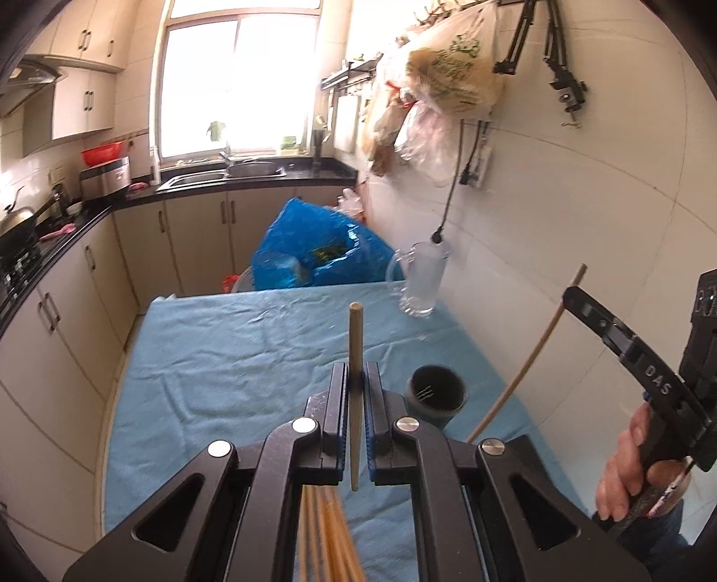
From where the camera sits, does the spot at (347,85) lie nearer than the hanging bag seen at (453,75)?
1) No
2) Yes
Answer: 1)
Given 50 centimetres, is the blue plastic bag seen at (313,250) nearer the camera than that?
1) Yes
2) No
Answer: 2)
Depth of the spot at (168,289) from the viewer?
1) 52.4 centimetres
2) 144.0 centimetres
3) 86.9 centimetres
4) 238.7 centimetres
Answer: 2)
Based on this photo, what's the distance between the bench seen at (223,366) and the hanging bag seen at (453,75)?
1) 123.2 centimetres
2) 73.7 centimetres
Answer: 2)
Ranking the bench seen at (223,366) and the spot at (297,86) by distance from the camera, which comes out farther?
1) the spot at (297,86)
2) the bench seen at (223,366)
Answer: 1)
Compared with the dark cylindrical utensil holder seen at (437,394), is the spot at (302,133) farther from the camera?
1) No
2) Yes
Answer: 2)
